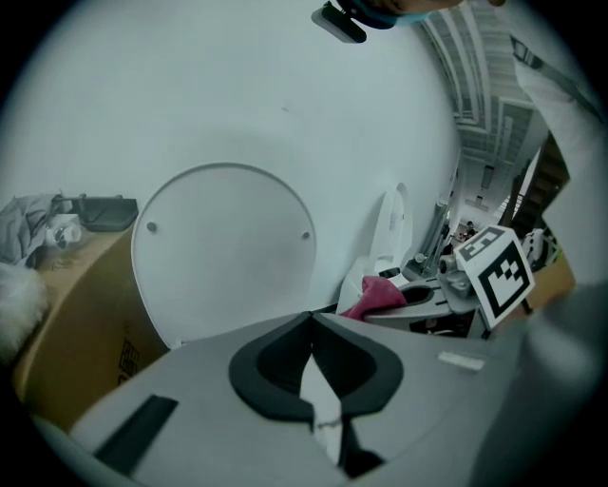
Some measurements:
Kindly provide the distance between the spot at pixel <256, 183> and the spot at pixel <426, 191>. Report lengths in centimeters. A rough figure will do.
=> roughly 159 cm
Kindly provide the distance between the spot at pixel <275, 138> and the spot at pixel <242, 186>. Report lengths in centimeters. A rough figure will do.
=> roughly 31 cm
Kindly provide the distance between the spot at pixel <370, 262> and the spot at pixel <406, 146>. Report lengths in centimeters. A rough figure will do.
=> roughly 79 cm
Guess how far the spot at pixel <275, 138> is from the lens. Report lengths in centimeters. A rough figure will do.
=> roughly 40 cm
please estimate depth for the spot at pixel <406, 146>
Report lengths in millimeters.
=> roughly 715 mm
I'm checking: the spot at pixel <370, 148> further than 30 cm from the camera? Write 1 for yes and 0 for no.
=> 1
